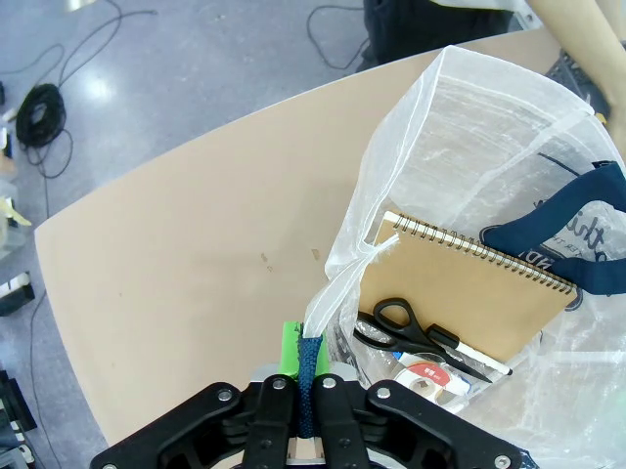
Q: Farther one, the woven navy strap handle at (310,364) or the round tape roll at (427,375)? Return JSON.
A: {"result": "round tape roll"}
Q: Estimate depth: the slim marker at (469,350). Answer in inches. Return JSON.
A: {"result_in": 11.5}
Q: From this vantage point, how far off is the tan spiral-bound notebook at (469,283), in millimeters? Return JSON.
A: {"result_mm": 261}
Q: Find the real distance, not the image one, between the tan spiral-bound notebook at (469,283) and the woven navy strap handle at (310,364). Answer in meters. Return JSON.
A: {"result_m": 0.191}
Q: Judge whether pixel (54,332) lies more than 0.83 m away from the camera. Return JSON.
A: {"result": true}
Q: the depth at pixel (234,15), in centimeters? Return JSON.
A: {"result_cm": 138.6}
